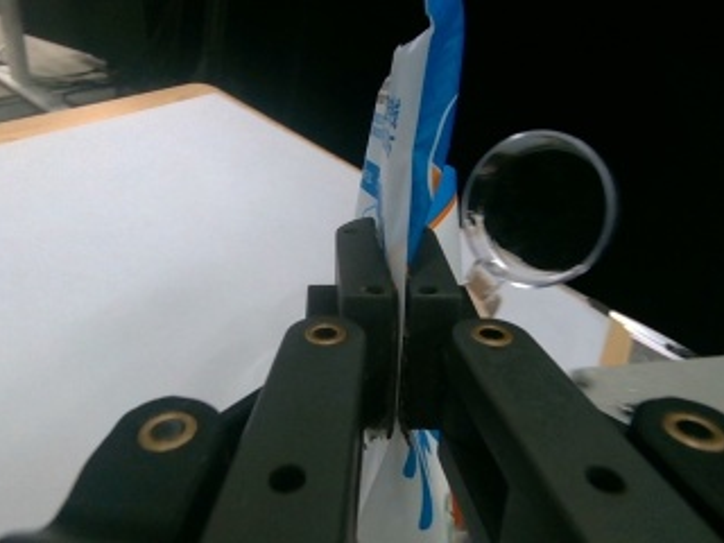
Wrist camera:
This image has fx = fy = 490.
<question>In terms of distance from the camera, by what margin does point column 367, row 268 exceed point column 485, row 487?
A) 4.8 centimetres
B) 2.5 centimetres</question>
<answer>B</answer>
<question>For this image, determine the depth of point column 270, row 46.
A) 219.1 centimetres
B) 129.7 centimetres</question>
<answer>B</answer>
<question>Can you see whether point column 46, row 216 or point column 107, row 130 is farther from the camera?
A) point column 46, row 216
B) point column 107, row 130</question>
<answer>B</answer>
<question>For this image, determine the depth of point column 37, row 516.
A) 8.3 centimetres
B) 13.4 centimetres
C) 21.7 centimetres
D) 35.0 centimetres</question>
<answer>C</answer>
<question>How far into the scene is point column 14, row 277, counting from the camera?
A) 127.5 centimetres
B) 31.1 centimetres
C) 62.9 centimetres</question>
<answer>B</answer>
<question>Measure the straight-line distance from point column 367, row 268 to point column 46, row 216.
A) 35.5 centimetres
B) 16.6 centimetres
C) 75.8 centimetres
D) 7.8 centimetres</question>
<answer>A</answer>
